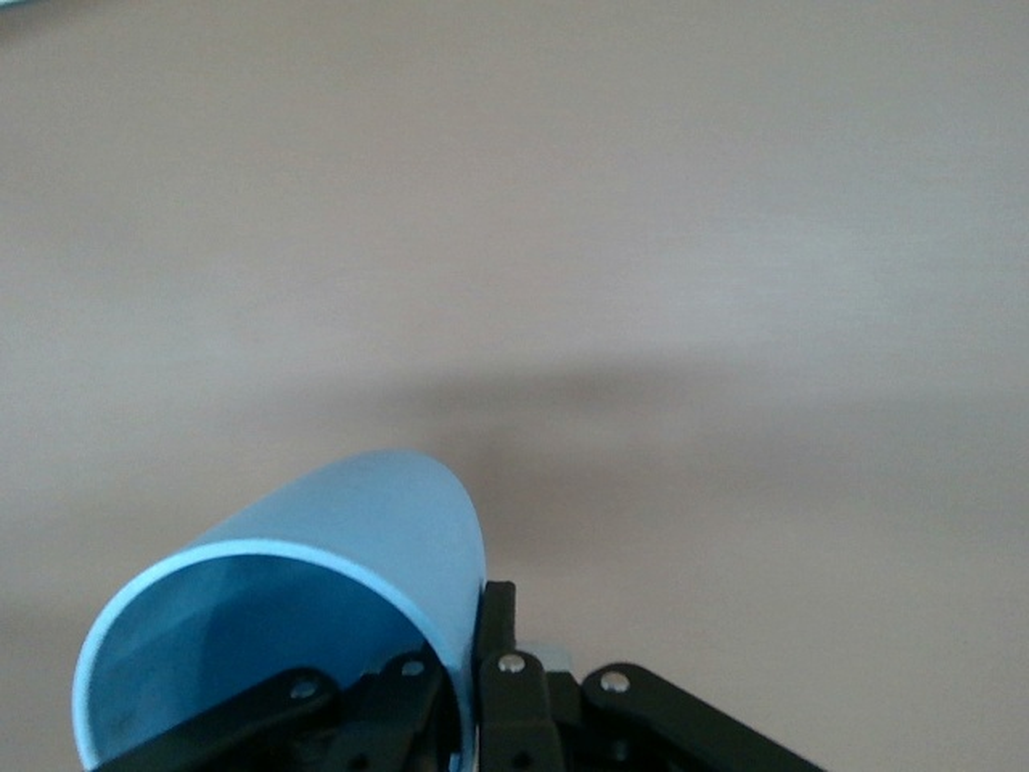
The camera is 14.8 in above the table.
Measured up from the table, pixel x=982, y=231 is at 0.0 in.
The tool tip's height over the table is 8.9 in.
